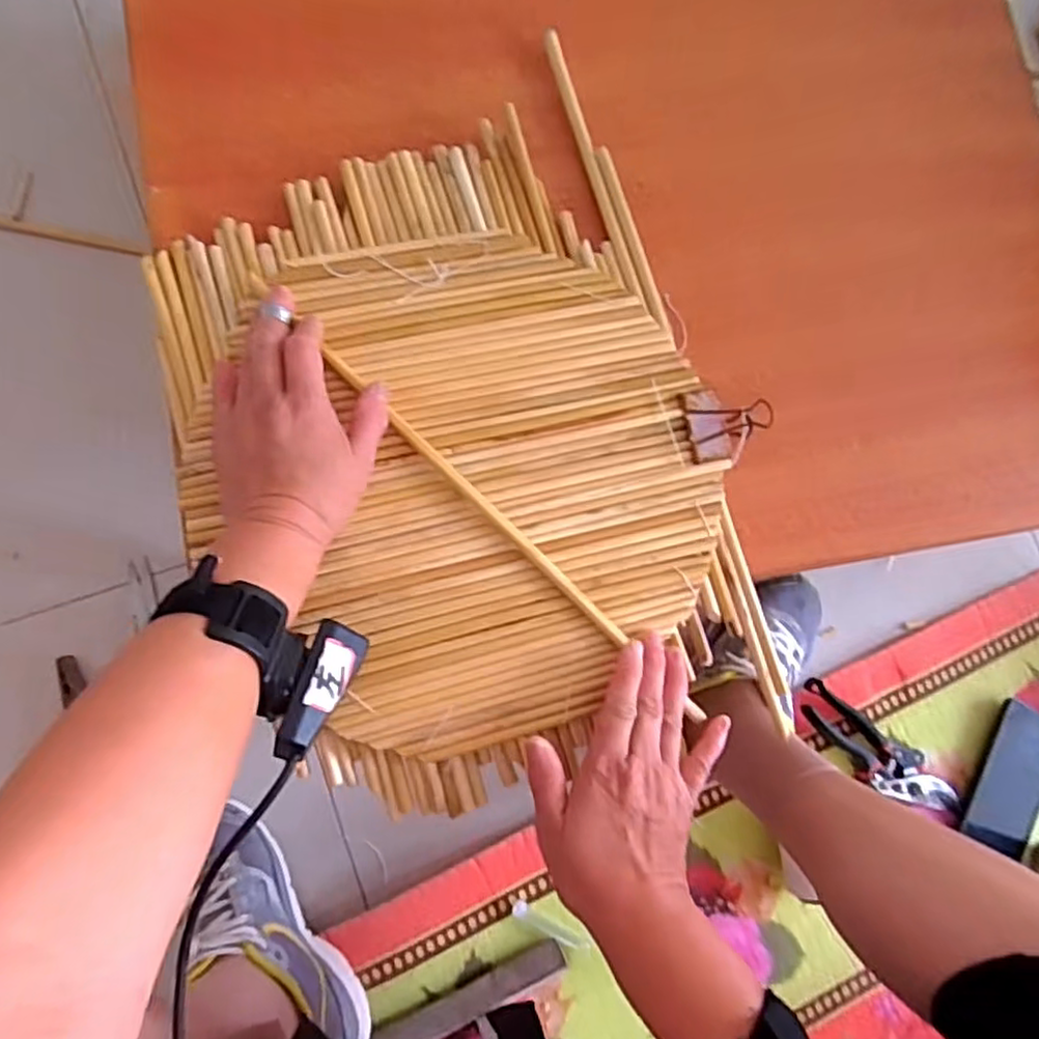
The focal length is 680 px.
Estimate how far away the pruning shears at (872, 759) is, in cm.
69.0
